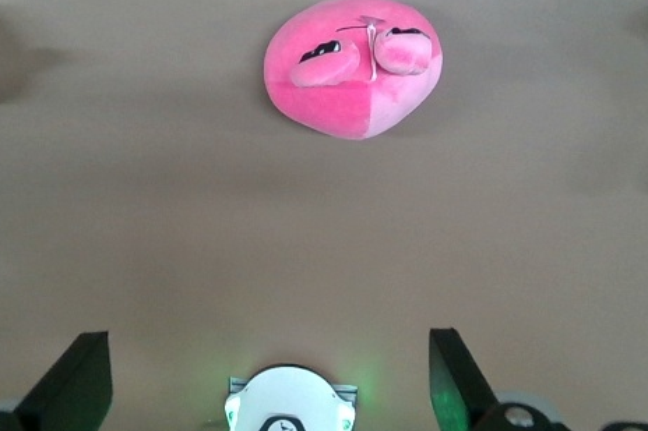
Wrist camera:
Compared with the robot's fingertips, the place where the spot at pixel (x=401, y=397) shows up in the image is lower.
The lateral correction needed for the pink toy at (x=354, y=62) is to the right.
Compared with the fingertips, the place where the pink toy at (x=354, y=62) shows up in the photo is higher.
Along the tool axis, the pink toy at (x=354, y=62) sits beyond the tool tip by 32 centimeters.
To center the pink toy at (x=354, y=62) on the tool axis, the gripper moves 6 centimeters right and 9 centimeters up.
